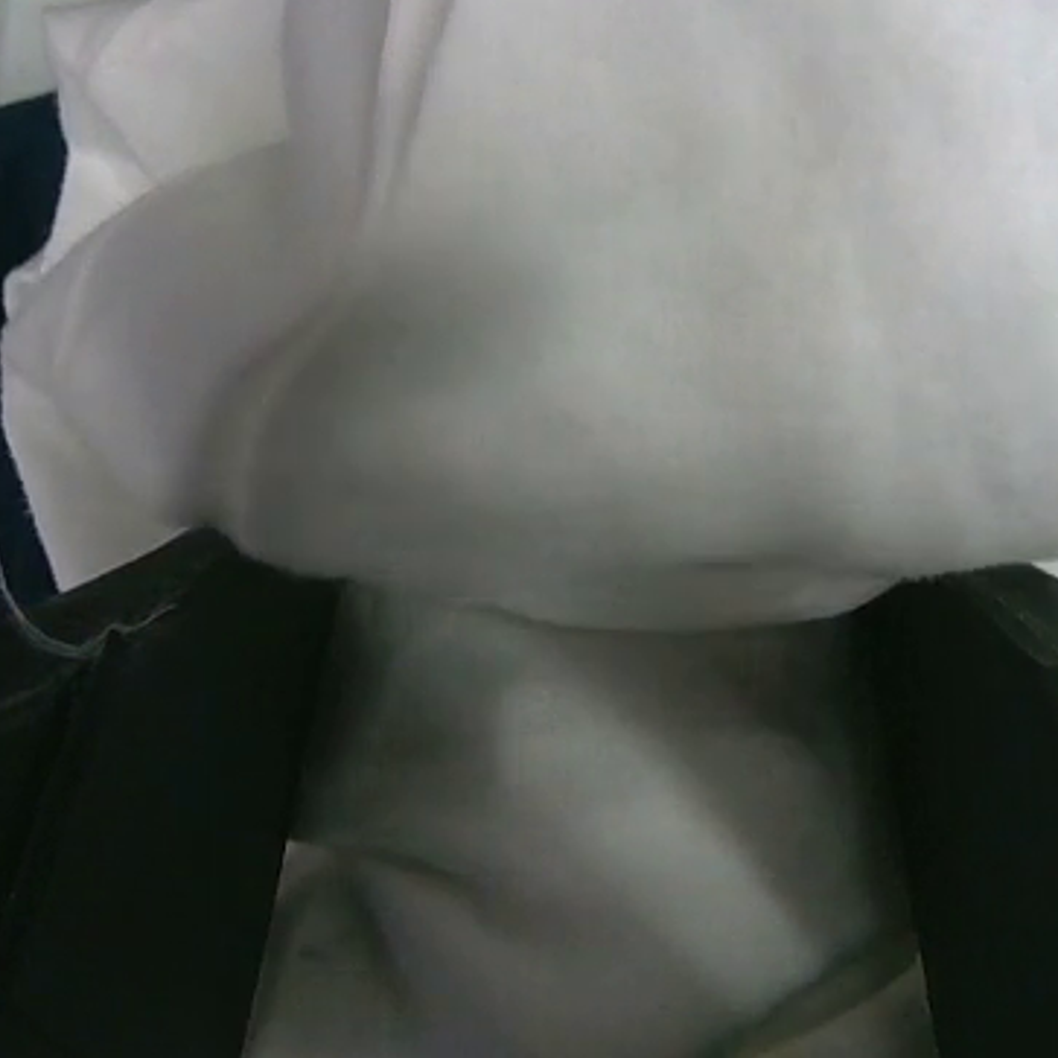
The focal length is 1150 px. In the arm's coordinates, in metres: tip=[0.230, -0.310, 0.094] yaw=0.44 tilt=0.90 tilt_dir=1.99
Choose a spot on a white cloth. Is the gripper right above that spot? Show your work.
White cloth: pixel (680, 202)
Where the gripper would land: (595, 499)
Error right in the image ≈ 0.006 m
Error up in the image ≈ 0.031 m
Image right, in the arm's axes = (cos(yaw), sin(yaw)) = (cos(0.44), sin(0.44)) = (0.905, 0.426)
Image up, in the arm's axes = (-sin(yaw), cos(yaw)) = (-0.426, 0.905)
Move = error right × image right + error up × image up = 0.006 × (0.905, 0.426) + 0.031 × (-0.426, 0.905) = (-0.008, 0.031) m
Target = tip + move = (0.230, -0.310) + (-0.008, 0.031) = (0.222, -0.279) m
Length of the move = √((-0.008)² + 0.031²) = 0.032 m
Lined up (within 0.02 m)? 0.032 ≥ 0.02, so no
